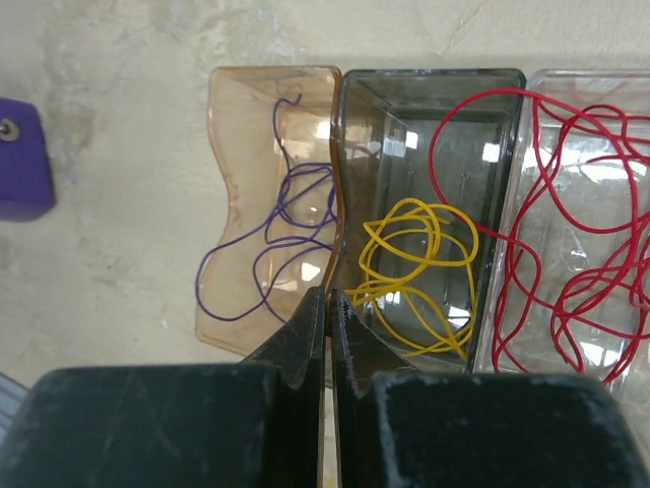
I need the actual distance from pixel (606, 48) to pixel (559, 245), not the on-screen one.
Options: 4.2 centimeters | 10.1 centimeters | 15.8 centimeters | 6.5 centimeters
=> 10.1 centimeters
For the log: distance between pixel (15, 103) and pixel (622, 363)?
Options: 52.2 centimeters | 32.3 centimeters
=> 52.2 centimeters
Find the depth of pixel (15, 103).
Options: 37.4 centimeters | 73.4 centimeters
=> 37.4 centimeters
Pixel (606, 48) is how far from the camera?
Options: 89.2 centimeters | 19.8 centimeters | 42.1 centimeters
=> 19.8 centimeters
Can you measure pixel (398, 263) to pixel (567, 171)?
Options: 22.0 centimeters | 10.6 centimeters | 2.5 centimeters | 5.1 centimeters
=> 10.6 centimeters
